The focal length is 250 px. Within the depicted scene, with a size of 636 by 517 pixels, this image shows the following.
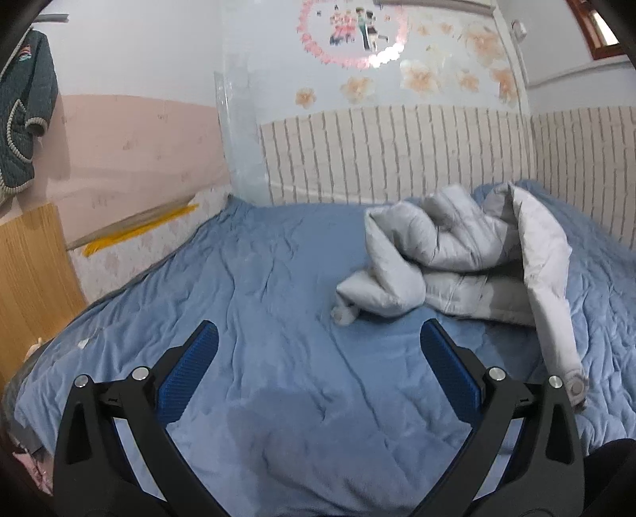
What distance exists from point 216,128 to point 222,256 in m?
0.973

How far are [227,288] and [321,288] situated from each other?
0.261 m

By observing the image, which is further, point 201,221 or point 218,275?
point 201,221

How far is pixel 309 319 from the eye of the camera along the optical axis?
1.643ft

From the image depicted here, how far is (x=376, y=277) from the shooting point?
44.9 centimetres

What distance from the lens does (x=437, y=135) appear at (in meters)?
1.221

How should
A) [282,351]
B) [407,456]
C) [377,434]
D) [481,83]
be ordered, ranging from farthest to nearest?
[481,83] → [282,351] → [377,434] → [407,456]

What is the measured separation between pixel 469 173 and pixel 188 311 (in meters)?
1.591

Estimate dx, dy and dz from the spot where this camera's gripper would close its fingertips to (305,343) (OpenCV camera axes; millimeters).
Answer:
(-25, 128, 310)

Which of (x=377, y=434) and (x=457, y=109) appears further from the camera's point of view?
(x=457, y=109)

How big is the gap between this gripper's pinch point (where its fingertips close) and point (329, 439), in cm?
23.5

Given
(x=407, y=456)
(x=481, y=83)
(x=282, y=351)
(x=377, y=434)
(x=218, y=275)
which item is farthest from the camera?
(x=481, y=83)

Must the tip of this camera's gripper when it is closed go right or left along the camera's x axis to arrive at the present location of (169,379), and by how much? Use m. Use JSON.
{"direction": "left", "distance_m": 0.049}

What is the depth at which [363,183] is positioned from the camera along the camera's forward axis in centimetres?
143.2

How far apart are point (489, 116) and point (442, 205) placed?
127.1 centimetres

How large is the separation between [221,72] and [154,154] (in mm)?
908

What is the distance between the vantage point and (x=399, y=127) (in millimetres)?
1259

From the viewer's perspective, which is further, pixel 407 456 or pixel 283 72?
pixel 283 72

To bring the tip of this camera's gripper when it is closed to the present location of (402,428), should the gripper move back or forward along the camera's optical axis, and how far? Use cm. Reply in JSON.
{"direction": "forward", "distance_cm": 11.7}

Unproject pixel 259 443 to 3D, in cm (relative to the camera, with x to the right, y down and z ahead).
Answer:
(-7.9, 24.9, 24.8)

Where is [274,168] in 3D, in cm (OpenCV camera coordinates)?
(-28.7, -56.9, 150.7)

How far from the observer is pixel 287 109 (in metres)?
1.343

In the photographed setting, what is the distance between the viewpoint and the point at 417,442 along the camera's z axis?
221 millimetres

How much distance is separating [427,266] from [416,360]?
21.9 centimetres

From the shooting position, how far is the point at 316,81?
4.070 feet

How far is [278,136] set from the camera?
1420 millimetres

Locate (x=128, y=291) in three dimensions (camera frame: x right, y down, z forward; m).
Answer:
(-0.658, 0.123, 0.656)
